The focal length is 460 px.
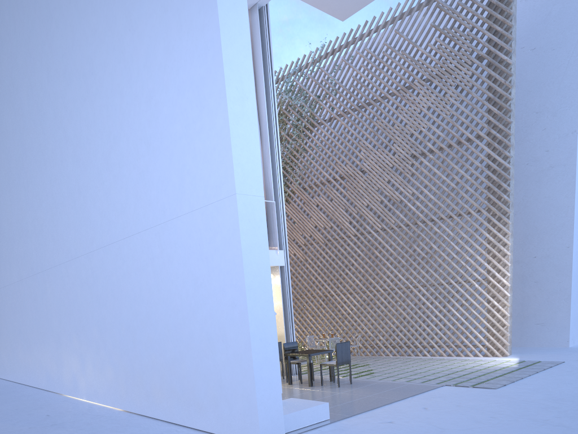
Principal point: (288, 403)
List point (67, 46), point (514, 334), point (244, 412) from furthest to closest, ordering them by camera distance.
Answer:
point (514, 334)
point (67, 46)
point (244, 412)

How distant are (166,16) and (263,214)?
122cm

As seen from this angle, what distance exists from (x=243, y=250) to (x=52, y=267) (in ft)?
10.7

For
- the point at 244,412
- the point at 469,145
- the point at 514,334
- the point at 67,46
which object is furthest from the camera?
the point at 514,334

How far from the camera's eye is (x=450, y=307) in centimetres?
575

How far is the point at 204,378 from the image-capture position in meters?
3.03

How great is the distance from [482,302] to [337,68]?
368cm

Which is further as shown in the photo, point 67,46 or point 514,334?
point 514,334

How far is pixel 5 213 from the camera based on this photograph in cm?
569

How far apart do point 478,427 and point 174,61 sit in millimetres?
2710

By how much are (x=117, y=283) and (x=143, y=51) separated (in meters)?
1.57

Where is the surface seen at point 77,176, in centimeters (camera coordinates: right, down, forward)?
(-177, -190, 389)

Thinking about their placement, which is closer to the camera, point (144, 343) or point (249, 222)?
point (249, 222)

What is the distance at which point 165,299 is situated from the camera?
320cm

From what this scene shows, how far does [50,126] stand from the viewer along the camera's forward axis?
411 centimetres

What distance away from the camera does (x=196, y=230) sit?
9.07ft

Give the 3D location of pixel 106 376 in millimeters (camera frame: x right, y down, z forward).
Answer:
(-1691, -253, 4302)

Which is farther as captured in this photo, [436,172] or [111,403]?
[436,172]

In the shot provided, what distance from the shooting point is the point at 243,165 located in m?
2.45

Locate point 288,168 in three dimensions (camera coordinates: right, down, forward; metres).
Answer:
(0.00, -3.47, 6.87)

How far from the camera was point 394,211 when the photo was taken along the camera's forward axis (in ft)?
19.6

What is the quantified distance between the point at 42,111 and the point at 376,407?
3978 millimetres

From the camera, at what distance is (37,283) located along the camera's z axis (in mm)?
5302
